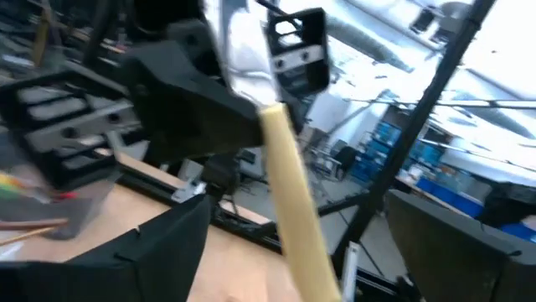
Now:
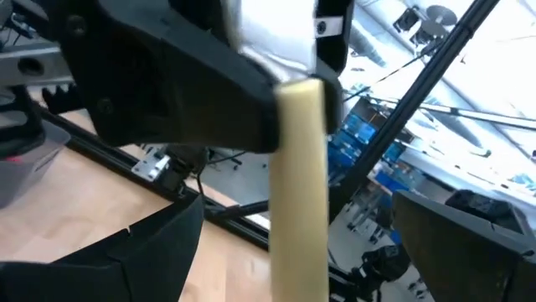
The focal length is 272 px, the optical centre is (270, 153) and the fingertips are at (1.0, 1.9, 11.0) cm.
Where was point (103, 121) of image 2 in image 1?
[157, 147]
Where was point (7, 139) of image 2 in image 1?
[92, 171]
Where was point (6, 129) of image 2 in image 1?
[90, 164]
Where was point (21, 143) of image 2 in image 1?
[103, 172]
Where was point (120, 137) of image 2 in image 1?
[169, 156]
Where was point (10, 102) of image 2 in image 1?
[99, 143]
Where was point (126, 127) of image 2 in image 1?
[174, 148]
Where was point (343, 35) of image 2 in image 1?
[323, 56]
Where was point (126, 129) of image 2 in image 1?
[174, 150]
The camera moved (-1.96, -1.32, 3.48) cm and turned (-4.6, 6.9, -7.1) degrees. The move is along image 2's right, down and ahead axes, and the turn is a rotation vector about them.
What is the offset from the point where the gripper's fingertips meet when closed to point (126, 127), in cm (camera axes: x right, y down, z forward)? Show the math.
In image 1: (174, 148)
Lens distortion: too large to triangulate
Estimated depth ~ 9.0 cm
Right of the camera = (x - centre x) * depth / focal length = (126 - 270) * 9.0 / 272 = -4.8 cm
Down from the camera = (y - centre y) * depth / focal length = (127 - 153) * 9.0 / 272 = -0.9 cm
From the fingertips = (right, down, depth) - fingertips = (-4.8, -0.9, 9.0) - (1.0, 1.9, 11.0) = (-5.8, -2.8, -2.0) cm
If I closed now, would that point be between the fingertips? no
